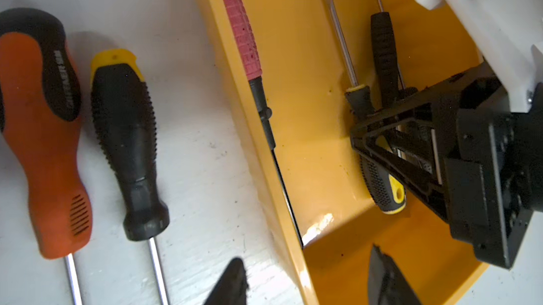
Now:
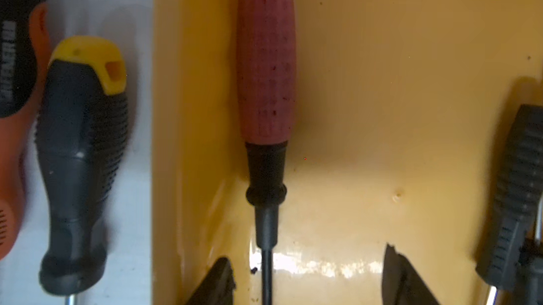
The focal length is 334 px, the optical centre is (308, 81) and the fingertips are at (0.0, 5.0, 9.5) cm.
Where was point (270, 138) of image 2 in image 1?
[253, 74]
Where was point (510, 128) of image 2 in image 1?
[370, 32]
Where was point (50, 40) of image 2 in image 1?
[73, 64]
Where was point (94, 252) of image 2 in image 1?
[161, 202]
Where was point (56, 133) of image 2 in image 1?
[116, 116]
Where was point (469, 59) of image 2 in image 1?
[337, 1]
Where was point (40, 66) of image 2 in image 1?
[80, 80]
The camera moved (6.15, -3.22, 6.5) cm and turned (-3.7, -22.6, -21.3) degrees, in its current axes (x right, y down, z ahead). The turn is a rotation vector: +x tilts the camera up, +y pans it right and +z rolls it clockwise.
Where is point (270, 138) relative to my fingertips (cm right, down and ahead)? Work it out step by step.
Match in image 1: (253, 74)
Lens distortion: small
Corrected for the turn = (253, 74) rotated by (3.7, 22.6, 21.3) degrees = (394, 57)
Parallax in x = 394 − 270 = 124 px
Pixels from centre = 394 − 308 = 86 px
Depth = (focal length × move right − pixels from centre × move ahead) / parallax = (334 × 6.15 − 86 × 6.5) / 124 = (2054.1 − 559) / 124 = 1495.1 / 124 = 12.1 cm
Right of the camera ≈ -1.4 cm
Down from the camera ≈ 1.9 cm
Offset = (right, down, depth) − fingertips = (-1.4, 1.9, 12.1) − (0.0, 5.0, 9.5) = (-1.4, -3.1, 2.6) cm
If I closed now, would that point be between the fingertips? no
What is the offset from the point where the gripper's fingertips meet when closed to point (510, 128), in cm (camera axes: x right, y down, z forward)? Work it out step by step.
Match in image 1: (370, 32)
Lens distortion: small, but non-square pixels can throw off triangulation
Depth by eye ≈ 14.7 cm
Right of the camera ≈ 8.9 cm
Down from the camera ≈ 1.9 cm
Offset = (right, down, depth) − fingertips = (8.9, 1.9, 14.7) − (0.0, 5.0, 9.5) = (8.9, -3.1, 5.2) cm
If I closed now, would that point be between the fingertips? no
